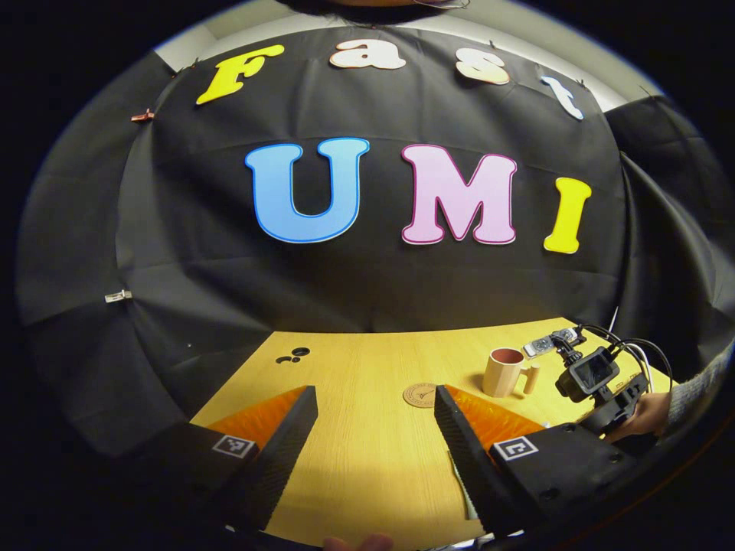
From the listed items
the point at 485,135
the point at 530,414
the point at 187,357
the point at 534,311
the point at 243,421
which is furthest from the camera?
the point at 534,311

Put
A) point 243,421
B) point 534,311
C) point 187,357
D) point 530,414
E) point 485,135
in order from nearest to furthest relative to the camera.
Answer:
point 243,421
point 530,414
point 485,135
point 187,357
point 534,311

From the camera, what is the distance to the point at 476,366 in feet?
1.772

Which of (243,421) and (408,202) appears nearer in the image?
(243,421)

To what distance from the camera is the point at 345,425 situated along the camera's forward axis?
14.16 inches

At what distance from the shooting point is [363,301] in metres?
0.712

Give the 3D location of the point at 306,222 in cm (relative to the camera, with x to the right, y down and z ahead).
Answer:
(-15.9, -15.8, 61.2)

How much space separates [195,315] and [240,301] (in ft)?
0.535

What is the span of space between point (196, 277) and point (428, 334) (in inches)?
30.12

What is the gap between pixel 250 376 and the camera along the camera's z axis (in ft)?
1.603

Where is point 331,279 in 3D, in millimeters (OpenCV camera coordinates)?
(-100, 13, 682)

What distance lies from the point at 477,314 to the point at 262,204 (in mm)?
747

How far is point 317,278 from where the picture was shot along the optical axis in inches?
26.75

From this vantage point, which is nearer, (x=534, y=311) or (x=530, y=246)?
(x=530, y=246)

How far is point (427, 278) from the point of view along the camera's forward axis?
68.3cm

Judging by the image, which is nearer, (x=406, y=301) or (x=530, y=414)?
(x=530, y=414)

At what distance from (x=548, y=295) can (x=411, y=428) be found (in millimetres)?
708

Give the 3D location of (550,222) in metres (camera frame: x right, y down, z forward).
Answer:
(0.585, -0.201, 0.609)

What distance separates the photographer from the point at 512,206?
60.0 cm

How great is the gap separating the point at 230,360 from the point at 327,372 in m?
0.380

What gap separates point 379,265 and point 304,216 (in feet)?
0.825

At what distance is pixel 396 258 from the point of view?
660 mm

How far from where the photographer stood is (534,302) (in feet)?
2.322
